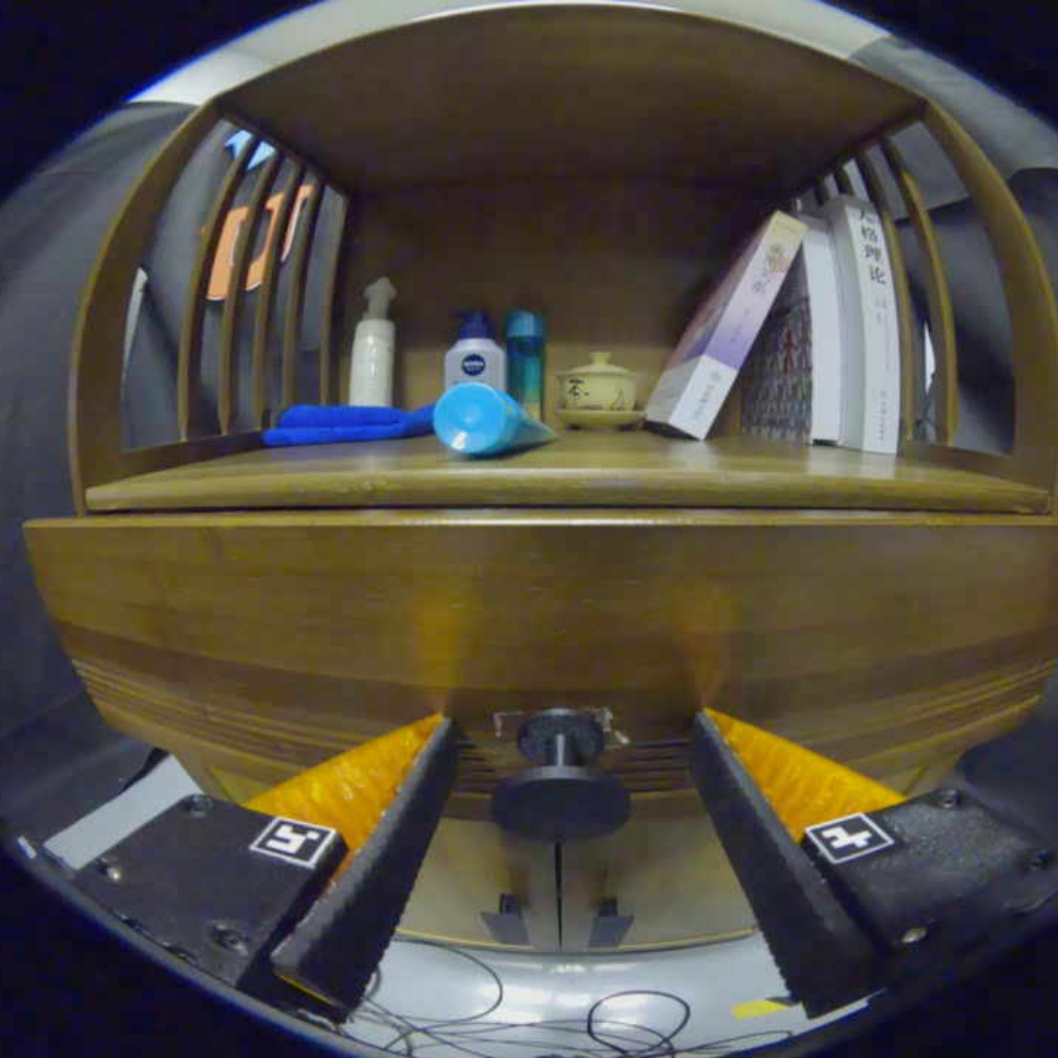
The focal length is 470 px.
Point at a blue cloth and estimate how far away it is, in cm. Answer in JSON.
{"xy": [313, 423], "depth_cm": 34.4}
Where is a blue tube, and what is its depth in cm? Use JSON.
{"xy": [484, 428], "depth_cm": 17.8}
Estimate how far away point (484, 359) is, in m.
0.43
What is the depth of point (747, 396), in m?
0.47
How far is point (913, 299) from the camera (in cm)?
25.5
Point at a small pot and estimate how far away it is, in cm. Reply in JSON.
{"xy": [601, 384], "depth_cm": 40.4}
